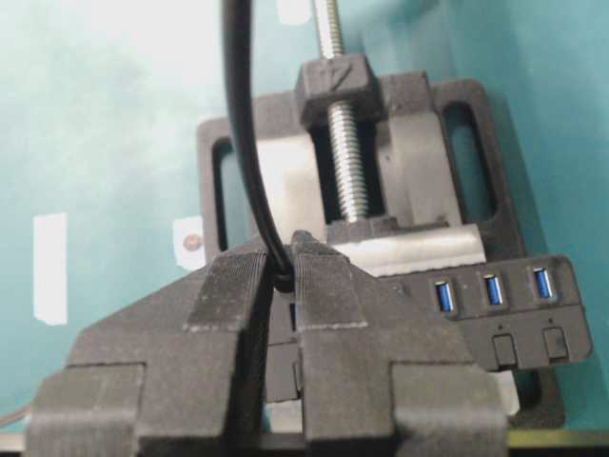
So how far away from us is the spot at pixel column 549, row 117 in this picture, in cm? ~34.0 centimeters.
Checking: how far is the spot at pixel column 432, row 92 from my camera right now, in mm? ~340 millimeters.
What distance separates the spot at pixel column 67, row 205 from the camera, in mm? ~348 millimeters.
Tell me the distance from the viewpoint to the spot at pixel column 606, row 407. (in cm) ~29.3 centimeters.
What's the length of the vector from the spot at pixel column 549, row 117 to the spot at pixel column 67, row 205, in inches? ~10.7 inches.
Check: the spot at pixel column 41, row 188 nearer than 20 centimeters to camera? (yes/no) No.
